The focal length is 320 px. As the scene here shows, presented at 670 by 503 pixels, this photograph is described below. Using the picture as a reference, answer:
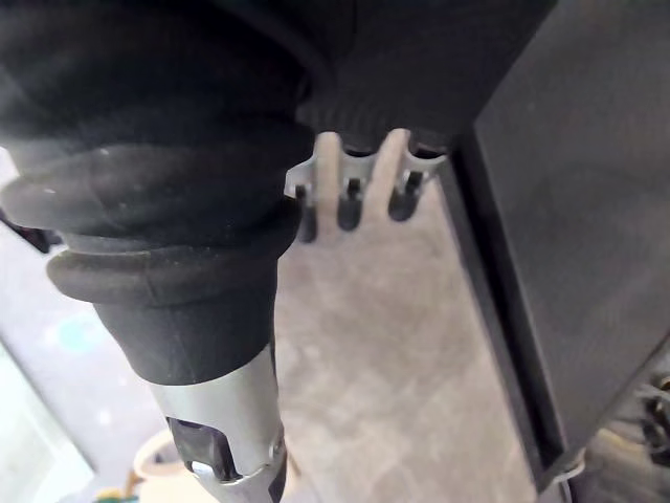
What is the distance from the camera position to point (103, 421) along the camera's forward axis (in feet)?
1.779

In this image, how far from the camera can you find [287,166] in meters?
0.060

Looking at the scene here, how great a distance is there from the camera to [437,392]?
0.764 ft

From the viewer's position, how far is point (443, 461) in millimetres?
238

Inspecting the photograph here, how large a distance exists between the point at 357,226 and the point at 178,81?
0.158 metres

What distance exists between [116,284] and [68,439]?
0.677 meters

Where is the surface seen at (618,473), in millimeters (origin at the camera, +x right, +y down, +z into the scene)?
(836, 600, 889)

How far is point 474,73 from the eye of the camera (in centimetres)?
6.3

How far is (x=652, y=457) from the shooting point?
2.630 ft

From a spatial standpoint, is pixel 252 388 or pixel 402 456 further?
pixel 402 456

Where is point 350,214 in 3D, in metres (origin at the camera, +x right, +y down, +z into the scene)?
(0.013, -0.029, 0.180)

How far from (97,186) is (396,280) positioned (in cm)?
18.7

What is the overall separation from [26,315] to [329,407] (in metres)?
0.568

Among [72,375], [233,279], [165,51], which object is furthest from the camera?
[72,375]

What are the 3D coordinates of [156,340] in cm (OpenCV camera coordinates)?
(-3.4, 1.5, 6.3)

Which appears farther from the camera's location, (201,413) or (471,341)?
(471,341)

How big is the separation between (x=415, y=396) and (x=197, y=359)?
196mm

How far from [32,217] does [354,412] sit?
7.84 inches

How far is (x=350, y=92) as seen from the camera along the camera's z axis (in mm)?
62

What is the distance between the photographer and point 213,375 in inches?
2.77

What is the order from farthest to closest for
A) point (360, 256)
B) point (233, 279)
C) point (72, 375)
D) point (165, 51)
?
1. point (72, 375)
2. point (360, 256)
3. point (233, 279)
4. point (165, 51)

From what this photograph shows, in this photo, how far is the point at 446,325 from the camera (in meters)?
0.233

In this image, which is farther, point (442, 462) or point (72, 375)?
point (72, 375)
